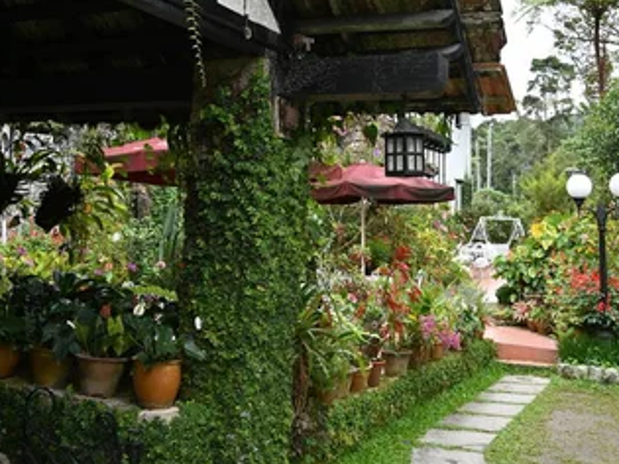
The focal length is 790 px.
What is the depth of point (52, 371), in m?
3.836
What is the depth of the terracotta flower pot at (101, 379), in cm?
366.8
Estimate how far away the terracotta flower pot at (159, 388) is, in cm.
348.8
